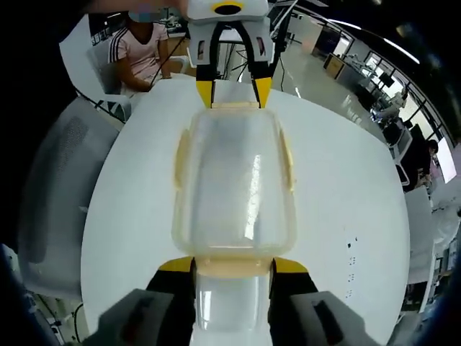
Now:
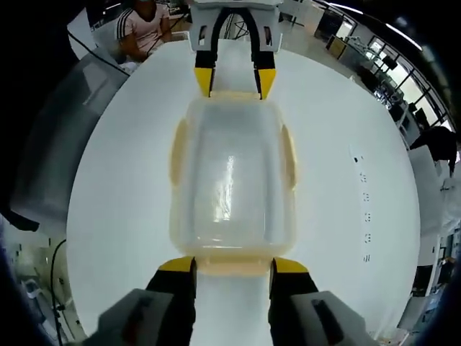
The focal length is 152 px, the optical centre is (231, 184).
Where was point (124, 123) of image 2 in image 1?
[121, 217]
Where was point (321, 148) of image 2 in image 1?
[317, 245]
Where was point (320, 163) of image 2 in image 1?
[313, 262]
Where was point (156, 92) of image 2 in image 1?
[150, 177]
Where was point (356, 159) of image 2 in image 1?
[349, 242]
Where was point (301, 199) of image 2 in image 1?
hidden
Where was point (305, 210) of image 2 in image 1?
hidden
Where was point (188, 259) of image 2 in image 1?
on the gripper
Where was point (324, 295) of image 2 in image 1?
on the gripper
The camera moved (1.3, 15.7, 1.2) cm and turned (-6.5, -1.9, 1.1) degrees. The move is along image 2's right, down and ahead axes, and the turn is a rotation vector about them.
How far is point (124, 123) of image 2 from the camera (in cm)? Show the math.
Same point in image 1: (121, 217)
Lens distortion: too large to triangulate
Depth ≈ 22.3 cm
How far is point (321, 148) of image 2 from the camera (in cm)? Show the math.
Same point in image 1: (317, 245)
Lens distortion: too large to triangulate
Depth ≈ 24.2 cm
